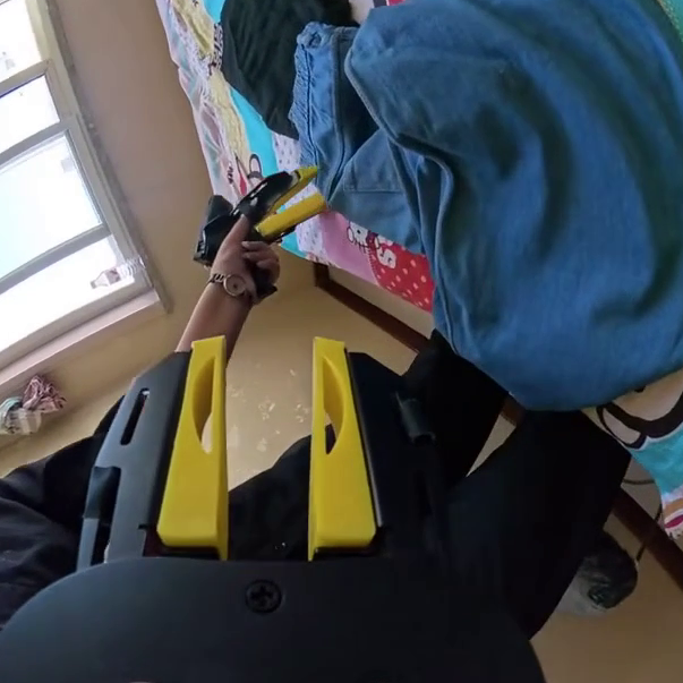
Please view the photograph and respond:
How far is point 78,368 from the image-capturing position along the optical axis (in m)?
1.154

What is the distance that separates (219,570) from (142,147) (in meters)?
1.387

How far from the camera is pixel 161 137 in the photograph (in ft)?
3.098

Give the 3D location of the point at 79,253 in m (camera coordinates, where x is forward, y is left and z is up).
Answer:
(1.076, 1.161, 0.428)

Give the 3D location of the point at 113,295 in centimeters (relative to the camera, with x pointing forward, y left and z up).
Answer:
(121.5, 105.2, 23.4)

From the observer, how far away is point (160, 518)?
2.10 inches

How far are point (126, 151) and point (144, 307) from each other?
0.690 m

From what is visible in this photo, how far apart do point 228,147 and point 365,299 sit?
3.663ft

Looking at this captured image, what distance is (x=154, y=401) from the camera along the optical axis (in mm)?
78

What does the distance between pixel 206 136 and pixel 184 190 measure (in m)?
0.536

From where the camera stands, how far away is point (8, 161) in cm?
68.4

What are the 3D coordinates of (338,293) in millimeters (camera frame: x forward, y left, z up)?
(1762, 15, 263)

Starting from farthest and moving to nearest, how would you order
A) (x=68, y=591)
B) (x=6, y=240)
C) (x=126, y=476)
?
(x=6, y=240) > (x=126, y=476) > (x=68, y=591)

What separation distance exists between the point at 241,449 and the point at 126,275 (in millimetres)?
944

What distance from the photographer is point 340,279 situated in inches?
70.63

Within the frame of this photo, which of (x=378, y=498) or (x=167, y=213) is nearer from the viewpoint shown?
(x=378, y=498)

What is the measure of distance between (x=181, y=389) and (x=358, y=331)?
4.731 ft

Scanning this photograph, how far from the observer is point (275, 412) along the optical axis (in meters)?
1.161

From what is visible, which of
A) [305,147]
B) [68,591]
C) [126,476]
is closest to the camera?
[68,591]

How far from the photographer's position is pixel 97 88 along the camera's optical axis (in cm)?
70.0

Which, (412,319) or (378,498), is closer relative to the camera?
(378,498)

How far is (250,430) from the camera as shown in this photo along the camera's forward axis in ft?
3.608

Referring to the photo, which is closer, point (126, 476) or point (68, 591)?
point (68, 591)
